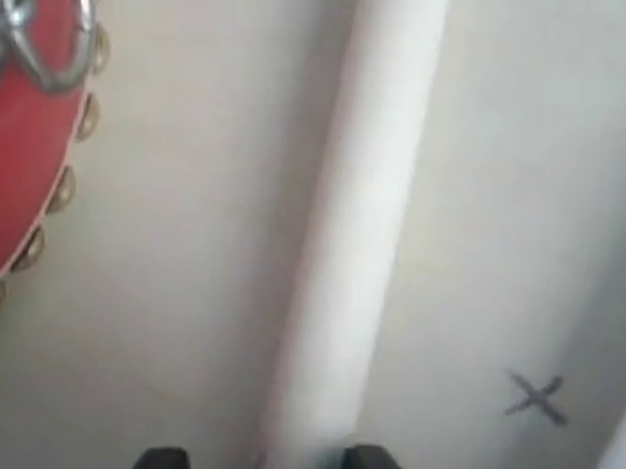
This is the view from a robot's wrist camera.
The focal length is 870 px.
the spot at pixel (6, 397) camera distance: 15.4 cm.
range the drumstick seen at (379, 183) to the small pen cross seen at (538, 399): 4.0 cm.
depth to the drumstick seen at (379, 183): 13.6 cm.
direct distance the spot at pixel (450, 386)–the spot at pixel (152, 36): 8.6 cm.
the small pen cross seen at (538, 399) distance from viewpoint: 13.2 cm.
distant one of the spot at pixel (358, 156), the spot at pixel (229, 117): The spot at pixel (229, 117).
